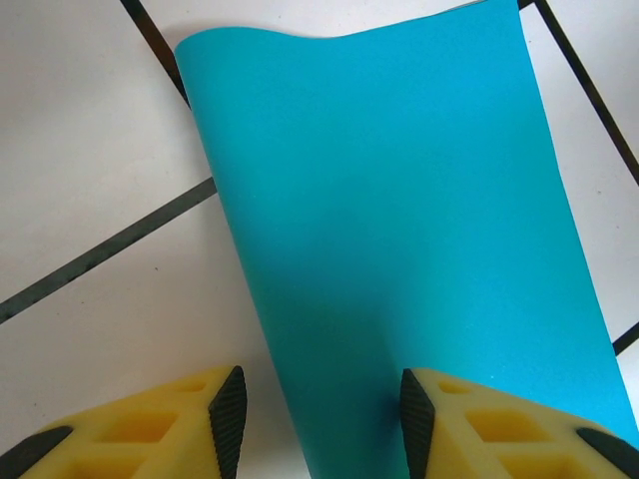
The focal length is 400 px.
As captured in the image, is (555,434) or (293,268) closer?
(555,434)

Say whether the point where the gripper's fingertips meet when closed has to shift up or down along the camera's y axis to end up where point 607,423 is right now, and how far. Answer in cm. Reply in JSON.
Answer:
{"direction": "down", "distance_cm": 1.8}

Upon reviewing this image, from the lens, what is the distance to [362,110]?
10.2cm

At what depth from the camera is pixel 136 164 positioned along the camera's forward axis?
0.094 metres

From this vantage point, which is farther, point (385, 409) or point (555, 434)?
point (385, 409)

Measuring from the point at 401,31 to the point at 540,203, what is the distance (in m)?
0.061

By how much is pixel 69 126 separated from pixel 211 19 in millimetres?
43

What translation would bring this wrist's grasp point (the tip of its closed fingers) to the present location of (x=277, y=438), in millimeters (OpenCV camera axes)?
(-12, 15, 5)

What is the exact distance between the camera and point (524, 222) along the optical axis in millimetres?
110

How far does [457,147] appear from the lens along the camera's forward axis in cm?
10.6

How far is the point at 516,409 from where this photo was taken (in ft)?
0.226

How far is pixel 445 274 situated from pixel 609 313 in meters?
0.054

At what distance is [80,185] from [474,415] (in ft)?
0.318

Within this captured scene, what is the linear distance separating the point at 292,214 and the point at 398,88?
0.044 metres

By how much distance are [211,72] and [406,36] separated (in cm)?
5.3

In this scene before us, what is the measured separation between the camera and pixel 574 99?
11.4 centimetres

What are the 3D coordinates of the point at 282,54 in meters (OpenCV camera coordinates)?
(-0.009, -0.047, 0.098)

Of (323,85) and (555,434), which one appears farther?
(323,85)

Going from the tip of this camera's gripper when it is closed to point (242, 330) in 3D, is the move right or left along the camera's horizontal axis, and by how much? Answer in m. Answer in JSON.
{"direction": "left", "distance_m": 0.020}

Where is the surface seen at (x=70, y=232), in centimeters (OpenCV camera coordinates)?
(-5.8, -0.2, 9.2)

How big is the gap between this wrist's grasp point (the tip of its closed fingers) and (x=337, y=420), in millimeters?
9

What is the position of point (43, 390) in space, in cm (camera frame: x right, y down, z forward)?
(-6.3, 3.4, 9.0)

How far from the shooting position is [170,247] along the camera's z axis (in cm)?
9.5

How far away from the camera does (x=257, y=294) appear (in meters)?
0.096

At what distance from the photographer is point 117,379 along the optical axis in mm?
93
